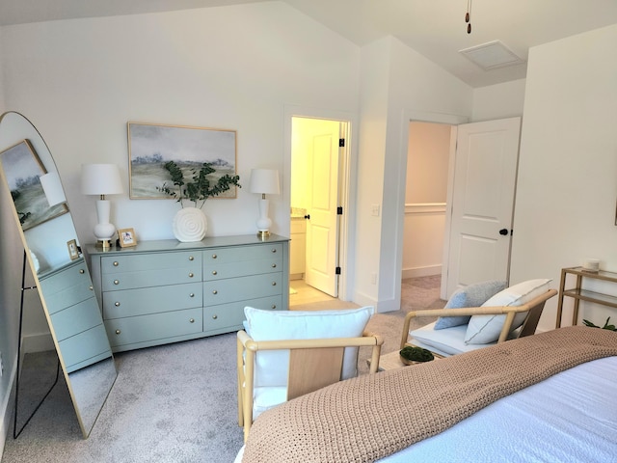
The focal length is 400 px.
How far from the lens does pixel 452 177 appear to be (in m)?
4.43

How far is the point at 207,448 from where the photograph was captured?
78.3 inches

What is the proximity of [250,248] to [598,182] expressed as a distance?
2.77 metres

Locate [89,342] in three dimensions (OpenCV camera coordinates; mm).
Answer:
(-1363, 692, 2459)

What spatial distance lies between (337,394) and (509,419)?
55 cm

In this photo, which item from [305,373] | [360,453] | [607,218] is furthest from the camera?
[607,218]

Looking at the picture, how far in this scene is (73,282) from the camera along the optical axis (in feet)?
7.91

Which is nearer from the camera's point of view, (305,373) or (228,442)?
(305,373)

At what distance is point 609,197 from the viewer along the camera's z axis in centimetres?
293

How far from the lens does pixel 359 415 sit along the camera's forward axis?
3.97ft

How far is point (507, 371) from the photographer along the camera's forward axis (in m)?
1.52

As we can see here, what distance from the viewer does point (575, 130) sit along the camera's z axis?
3088mm

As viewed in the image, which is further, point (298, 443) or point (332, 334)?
point (332, 334)

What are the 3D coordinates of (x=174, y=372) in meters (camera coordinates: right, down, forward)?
(-0.94, 0.99, 2.76)

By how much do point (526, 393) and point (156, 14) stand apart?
358 cm

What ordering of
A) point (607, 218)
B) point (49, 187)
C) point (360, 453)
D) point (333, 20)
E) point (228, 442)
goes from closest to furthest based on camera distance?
point (360, 453), point (228, 442), point (49, 187), point (607, 218), point (333, 20)

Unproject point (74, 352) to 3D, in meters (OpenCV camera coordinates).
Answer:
(-1.33, 0.69, 2.24)

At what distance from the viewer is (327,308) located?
167 inches

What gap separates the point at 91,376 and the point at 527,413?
2.31 metres

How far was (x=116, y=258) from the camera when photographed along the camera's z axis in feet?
9.54

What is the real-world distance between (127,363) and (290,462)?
2.25 meters

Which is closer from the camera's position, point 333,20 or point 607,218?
point 607,218

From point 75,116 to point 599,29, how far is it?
3.97 m
